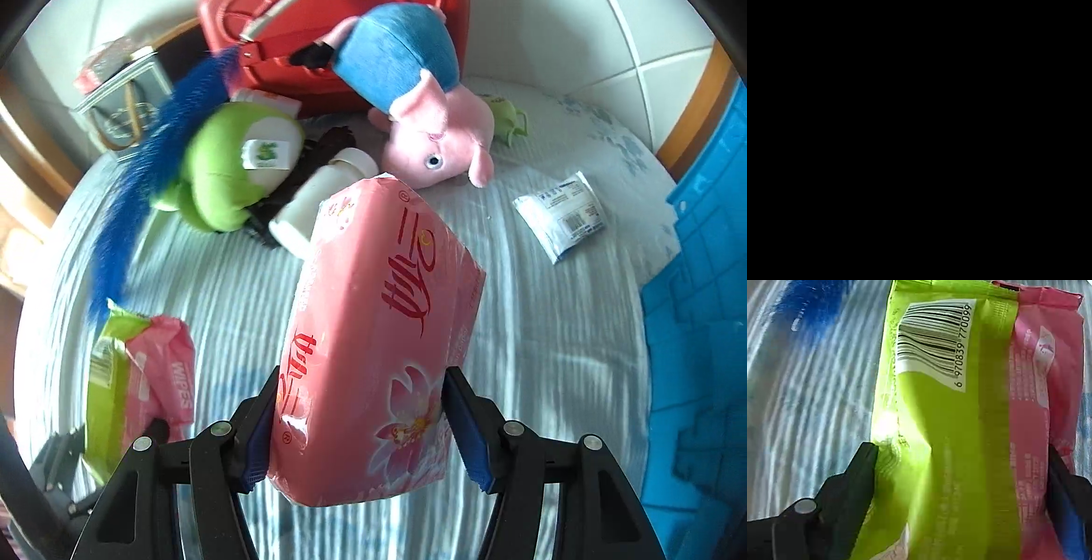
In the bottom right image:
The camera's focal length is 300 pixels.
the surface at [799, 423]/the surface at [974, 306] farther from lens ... The surface at [799, 423].
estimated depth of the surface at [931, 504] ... 8.1cm.
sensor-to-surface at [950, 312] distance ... 10.6cm.
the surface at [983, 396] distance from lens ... 10.0cm.
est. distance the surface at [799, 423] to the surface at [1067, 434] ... 17.0cm.
